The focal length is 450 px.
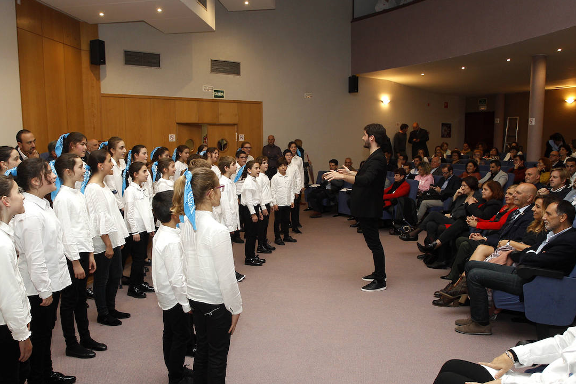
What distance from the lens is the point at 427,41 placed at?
1036 cm

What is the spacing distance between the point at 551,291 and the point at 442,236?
88.7 inches

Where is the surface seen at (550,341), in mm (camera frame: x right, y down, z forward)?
(1286, 732, 2217)

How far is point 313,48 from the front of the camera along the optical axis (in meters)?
12.5

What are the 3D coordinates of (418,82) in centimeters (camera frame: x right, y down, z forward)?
(400, -334, 1386)

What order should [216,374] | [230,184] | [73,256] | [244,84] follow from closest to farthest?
[216,374] → [73,256] → [230,184] → [244,84]

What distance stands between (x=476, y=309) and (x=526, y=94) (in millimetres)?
14954

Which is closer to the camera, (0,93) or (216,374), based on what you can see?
(216,374)

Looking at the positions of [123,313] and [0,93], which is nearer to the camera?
[123,313]

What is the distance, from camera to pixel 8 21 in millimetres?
6829

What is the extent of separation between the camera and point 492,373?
2204 millimetres

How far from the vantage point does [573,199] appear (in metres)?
5.37

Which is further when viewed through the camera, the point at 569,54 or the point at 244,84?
the point at 244,84

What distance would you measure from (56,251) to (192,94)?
8326 mm

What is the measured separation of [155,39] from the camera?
32.5ft

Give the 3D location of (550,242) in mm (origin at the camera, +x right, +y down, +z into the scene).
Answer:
(2024, 391, 3508)

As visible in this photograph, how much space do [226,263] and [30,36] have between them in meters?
7.05

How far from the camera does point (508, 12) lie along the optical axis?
8354 millimetres

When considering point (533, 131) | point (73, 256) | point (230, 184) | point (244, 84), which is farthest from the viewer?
point (244, 84)

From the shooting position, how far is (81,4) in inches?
293

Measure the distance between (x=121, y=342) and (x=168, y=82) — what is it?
765 centimetres

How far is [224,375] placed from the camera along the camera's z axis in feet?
7.97

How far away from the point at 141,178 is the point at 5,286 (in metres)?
2.46
